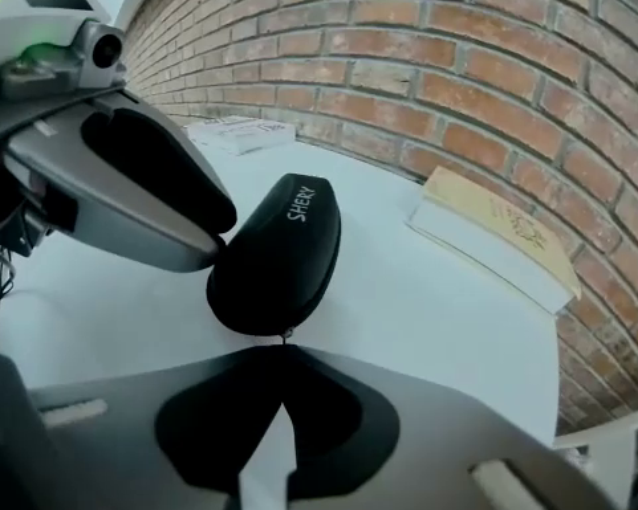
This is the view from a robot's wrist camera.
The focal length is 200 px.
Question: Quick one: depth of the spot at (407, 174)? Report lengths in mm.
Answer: 345 mm.

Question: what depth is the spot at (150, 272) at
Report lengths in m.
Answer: 0.143 m.

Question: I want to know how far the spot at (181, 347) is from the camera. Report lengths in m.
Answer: 0.109 m.

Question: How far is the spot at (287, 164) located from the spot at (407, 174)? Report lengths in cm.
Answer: 21.9 cm.

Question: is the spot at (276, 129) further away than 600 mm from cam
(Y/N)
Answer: N.

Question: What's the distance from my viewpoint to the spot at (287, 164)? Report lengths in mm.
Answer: 328 mm.

